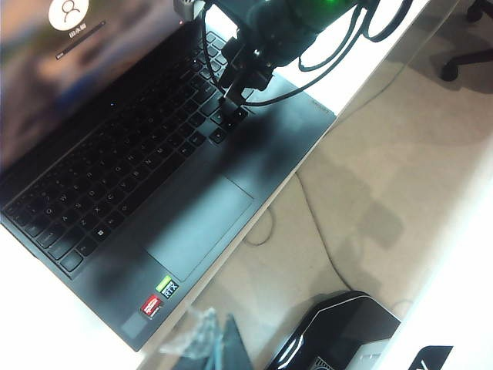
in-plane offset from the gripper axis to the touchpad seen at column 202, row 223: left: 5cm and down: 15cm
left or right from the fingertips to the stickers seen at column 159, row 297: left
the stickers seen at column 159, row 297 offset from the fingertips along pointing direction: 19cm
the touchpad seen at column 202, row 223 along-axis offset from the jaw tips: 26cm
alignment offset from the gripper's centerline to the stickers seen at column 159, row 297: left: 9cm and down: 19cm
